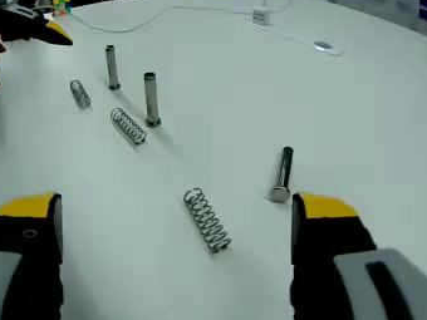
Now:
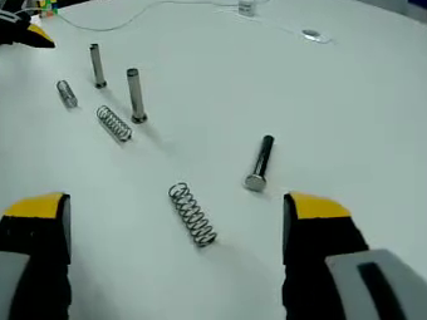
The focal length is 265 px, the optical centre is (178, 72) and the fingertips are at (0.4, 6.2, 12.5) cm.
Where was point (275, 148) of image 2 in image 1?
[293, 159]
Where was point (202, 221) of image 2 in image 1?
[217, 227]
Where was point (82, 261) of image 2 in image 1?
[76, 261]
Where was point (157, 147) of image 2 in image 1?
[169, 151]
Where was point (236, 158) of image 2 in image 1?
[251, 166]
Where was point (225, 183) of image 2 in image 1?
[243, 191]
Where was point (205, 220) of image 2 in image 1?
[219, 226]
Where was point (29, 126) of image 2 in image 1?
[41, 123]
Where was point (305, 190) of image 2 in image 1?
[314, 191]
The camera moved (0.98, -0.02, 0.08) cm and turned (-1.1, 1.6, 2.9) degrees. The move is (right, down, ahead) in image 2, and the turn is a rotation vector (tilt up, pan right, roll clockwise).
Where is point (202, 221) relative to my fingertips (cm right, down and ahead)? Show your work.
Same point in image 1: (217, 227)
Lens distortion: too large to triangulate
Depth by eye ≈ 15.9 cm
Right of the camera ≈ 1.7 cm
Down from the camera ≈ 10.1 cm
Offset = (right, down, depth) - fingertips = (1.7, 10.1, 15.9) - (0.4, 6.2, 12.5) = (1.3, 3.9, 3.4) cm
Between the fingers? no
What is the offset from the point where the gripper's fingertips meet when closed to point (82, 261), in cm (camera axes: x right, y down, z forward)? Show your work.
Same point in image 1: (76, 261)
Lens distortion: too large to triangulate
Depth by eye ≈ 13.3 cm
Right of the camera ≈ -6.3 cm
Down from the camera ≈ 12.5 cm
Offset = (right, down, depth) - fingertips = (-6.3, 12.5, 13.3) - (0.4, 6.2, 12.5) = (-6.7, 6.3, 0.8) cm
Between the fingers? no
